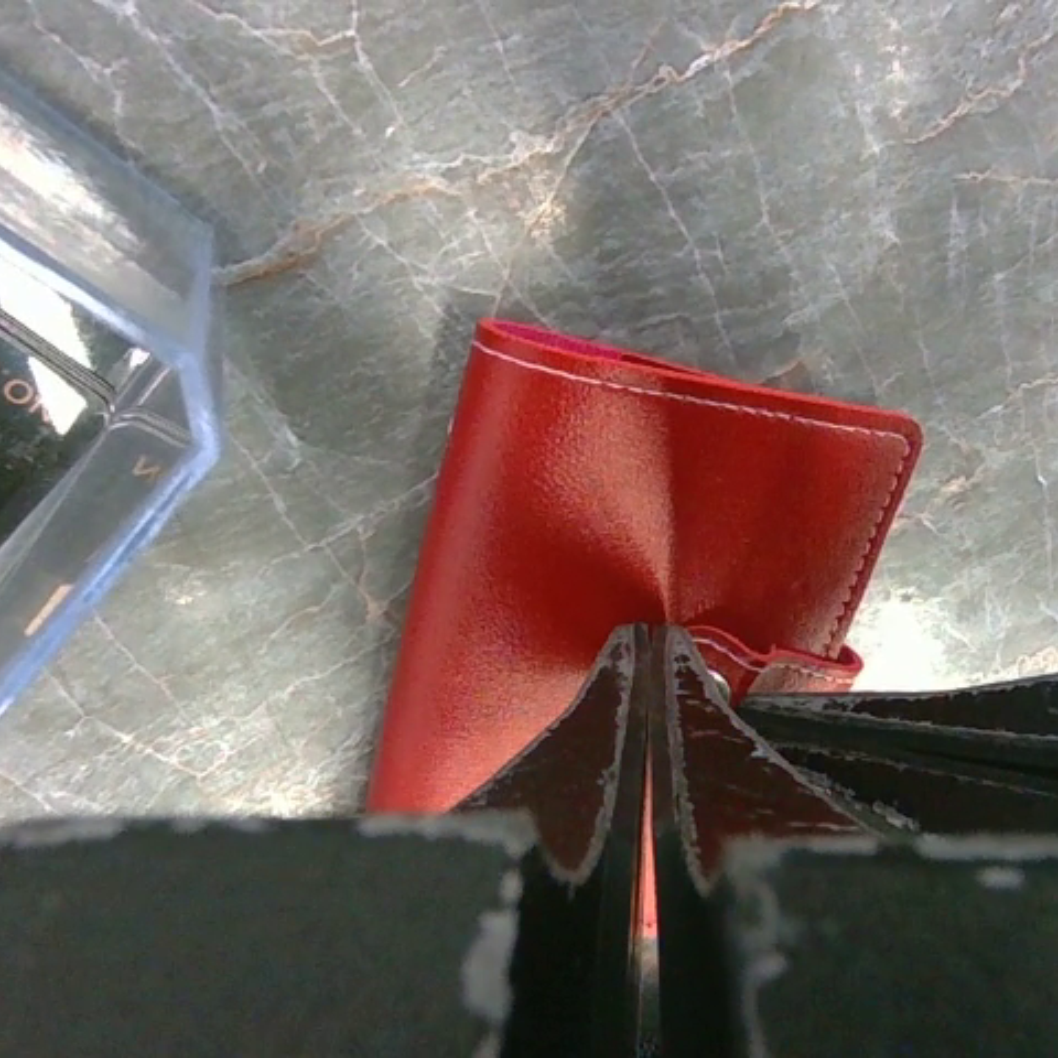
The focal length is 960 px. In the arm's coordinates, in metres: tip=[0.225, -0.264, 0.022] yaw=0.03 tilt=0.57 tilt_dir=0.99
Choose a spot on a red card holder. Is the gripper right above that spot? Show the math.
Red card holder: at (664, 494)
Where the gripper would land: (617, 603)
Gap right in the image ≈ 0.003 m
Gap up in the image ≈ 0.025 m
Image right, in the arm's axes = (cos(yaw), sin(yaw)) = (cos(0.03), sin(0.03)) = (1.000, 0.030)
Image up, in the arm's axes = (-sin(yaw), cos(yaw)) = (-0.030, 1.000)
Move = gap right × image right + gap up × image up = 0.003 × (1.000, 0.030) + 0.025 × (-0.030, 1.000) = (0.002, 0.025) m
New position = tip + move = (0.225, -0.264) + (0.002, 0.025) = (0.227, -0.239) m
Length of the move = √(0.002² + 0.025²) = 0.025 m
Lined up (within 0.02 m)? 0.025 ≥ 0.02, so no
